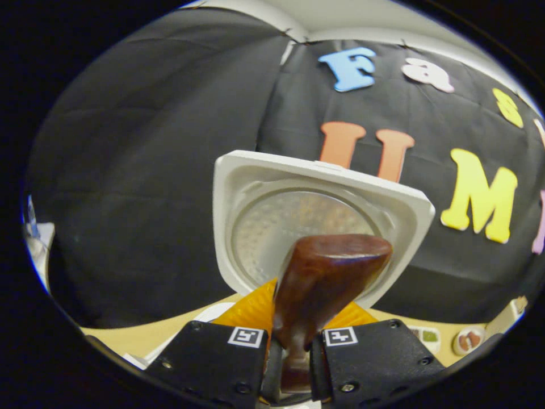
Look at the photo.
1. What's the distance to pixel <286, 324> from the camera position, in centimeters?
approx. 6.4 centimeters
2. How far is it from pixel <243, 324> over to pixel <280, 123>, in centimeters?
approx. 67.6 centimeters
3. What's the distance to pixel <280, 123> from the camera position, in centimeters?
approx. 61.4 centimeters
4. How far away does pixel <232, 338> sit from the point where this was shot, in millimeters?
approx. 62 millimeters
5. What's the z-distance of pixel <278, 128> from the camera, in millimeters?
approx. 618 millimeters
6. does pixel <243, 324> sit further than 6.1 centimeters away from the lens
yes
